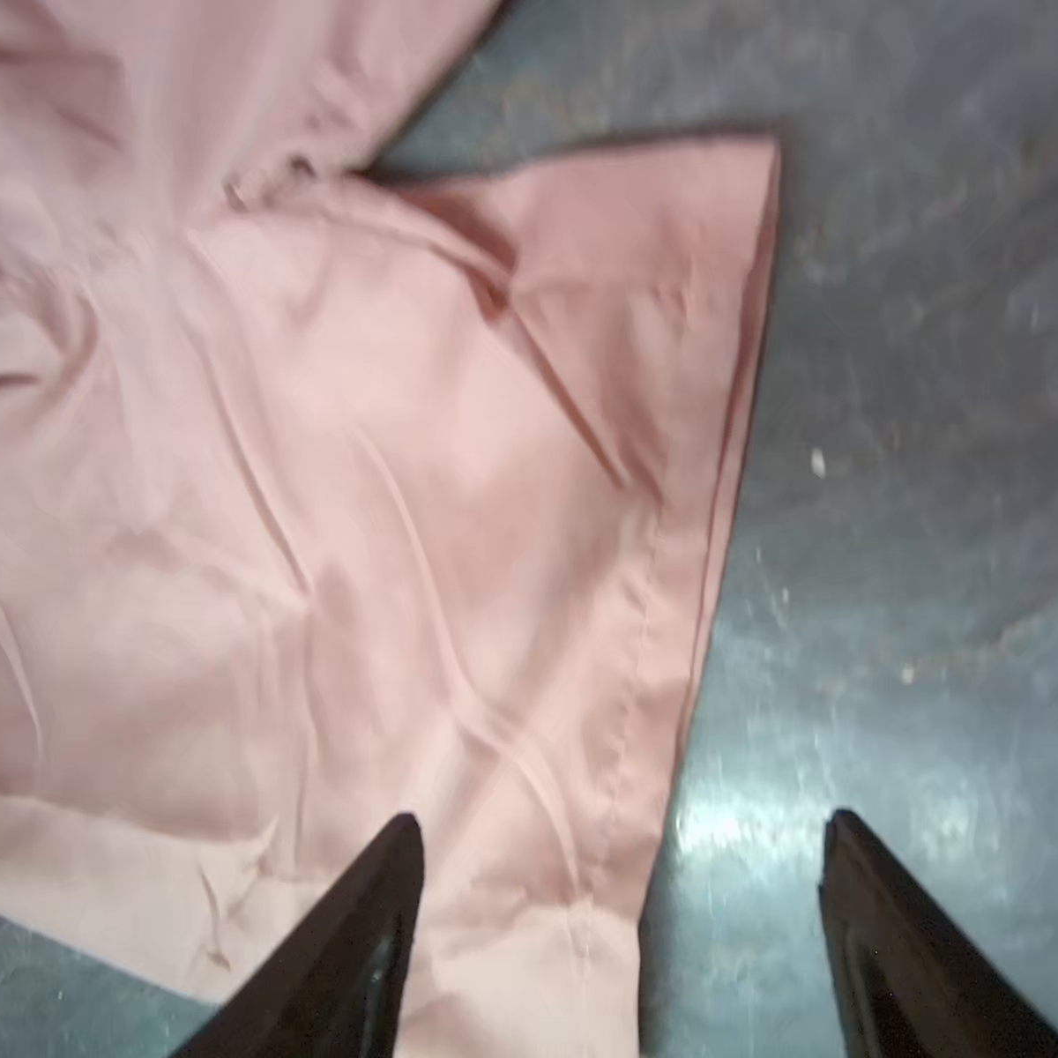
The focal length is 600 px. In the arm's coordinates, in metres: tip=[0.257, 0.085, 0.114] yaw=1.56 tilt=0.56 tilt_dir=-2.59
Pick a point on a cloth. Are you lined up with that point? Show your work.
Cloth: at (263, 465)
Spot straight below the gripper: (710, 678)
Offset right in the image ≈ -0.177 m
Offset up in the image ≈ 0.069 m
Image right, in the arm's axes = (cos(yaw), sin(yaw)) = (cos(1.56), sin(1.56)) = (0.011, 1.000)
Image up, in the arm's axes = (-sin(yaw), cos(yaw)) = (-1.000, 0.011)
Move = offset right × image right + offset up × image up = -0.177 × (0.011, 1.000) + 0.069 × (-1.000, 0.011) = (-0.071, -0.176) m
Target = tip + move = (0.257, 0.085) + (-0.071, -0.176) = (0.186, -0.091) m
Distance to move = √((-0.071)² + (-0.176)²) = 0.190 m
Lined up (within 0.02 m)? 0.190 ≥ 0.02, so no
